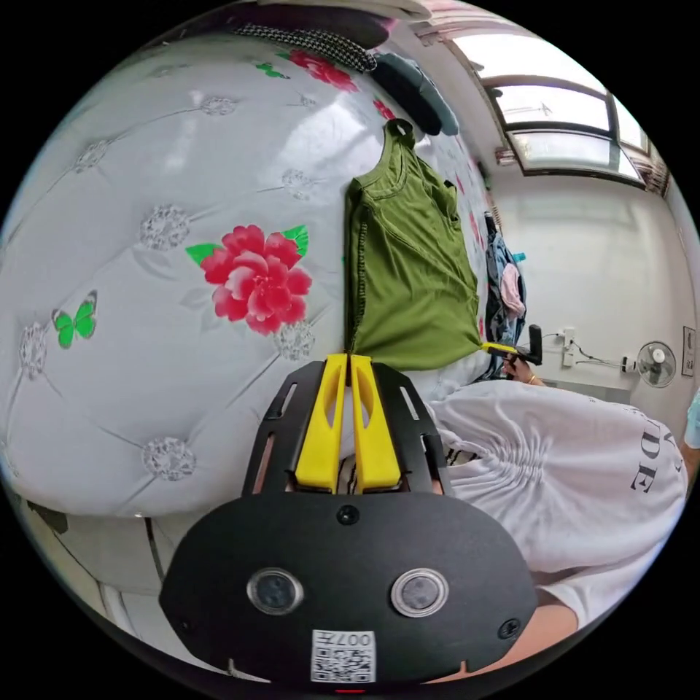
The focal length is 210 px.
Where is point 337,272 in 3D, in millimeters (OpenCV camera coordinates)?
(-12, -75, 175)

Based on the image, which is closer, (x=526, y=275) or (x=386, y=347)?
(x=386, y=347)

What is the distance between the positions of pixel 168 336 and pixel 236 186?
0.114 m

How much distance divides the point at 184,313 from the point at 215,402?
5.6 centimetres

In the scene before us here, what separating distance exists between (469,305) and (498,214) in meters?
1.835

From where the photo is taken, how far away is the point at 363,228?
0.177 metres

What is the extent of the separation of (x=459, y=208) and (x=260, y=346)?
0.684m

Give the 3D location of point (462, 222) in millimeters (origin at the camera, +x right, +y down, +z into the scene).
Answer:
(334, -402, 488)

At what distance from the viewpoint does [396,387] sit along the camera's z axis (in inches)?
3.83

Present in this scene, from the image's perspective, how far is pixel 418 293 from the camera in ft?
0.862

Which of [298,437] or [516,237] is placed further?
[516,237]

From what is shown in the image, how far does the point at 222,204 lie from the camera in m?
0.100

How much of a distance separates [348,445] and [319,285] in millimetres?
159

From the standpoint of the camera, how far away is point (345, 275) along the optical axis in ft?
0.595

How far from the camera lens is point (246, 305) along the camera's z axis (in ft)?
0.398

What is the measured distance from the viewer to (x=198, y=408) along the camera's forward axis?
0.100 meters

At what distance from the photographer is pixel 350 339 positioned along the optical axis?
18.7cm

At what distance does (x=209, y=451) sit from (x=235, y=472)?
0.083 feet

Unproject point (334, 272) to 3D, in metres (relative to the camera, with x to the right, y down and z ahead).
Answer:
(-0.015, -0.074, 0.172)

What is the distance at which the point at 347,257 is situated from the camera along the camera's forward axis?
0.182 meters

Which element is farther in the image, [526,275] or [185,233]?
[526,275]

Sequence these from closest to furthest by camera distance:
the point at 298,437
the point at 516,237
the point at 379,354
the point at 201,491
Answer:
the point at 298,437 < the point at 201,491 < the point at 379,354 < the point at 516,237

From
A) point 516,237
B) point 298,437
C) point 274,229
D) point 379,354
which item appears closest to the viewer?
point 298,437
